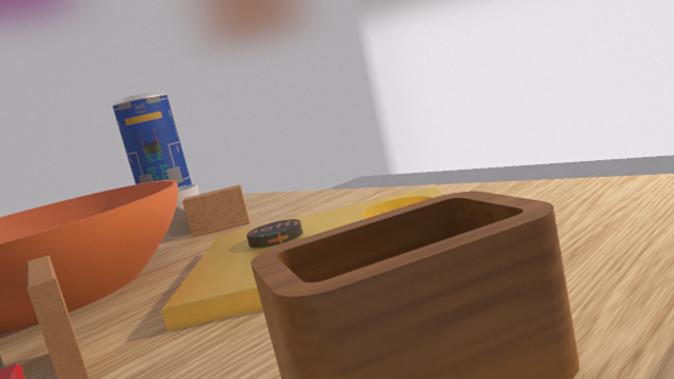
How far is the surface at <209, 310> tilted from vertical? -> 0°
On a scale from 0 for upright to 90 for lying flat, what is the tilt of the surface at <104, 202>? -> 18°
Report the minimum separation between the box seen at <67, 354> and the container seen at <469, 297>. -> 0.092 metres
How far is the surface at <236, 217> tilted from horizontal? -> 90°
